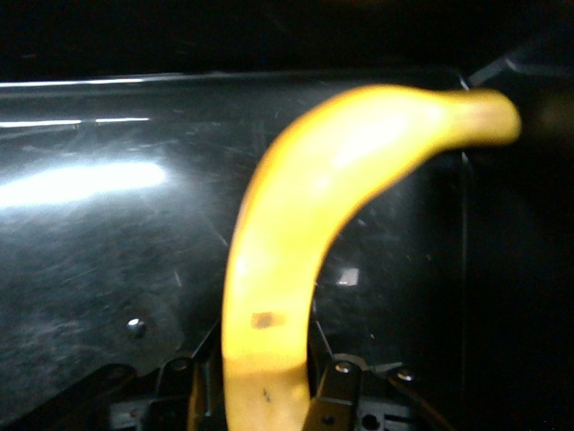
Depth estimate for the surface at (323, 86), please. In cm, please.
14.6 centimetres.
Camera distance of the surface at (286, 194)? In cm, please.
11.6 centimetres.
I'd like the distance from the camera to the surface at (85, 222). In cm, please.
14.8 centimetres.
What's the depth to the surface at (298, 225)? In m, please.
0.117 metres.
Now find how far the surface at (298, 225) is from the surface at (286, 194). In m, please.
0.011 metres.
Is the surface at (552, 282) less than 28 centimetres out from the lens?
Yes.
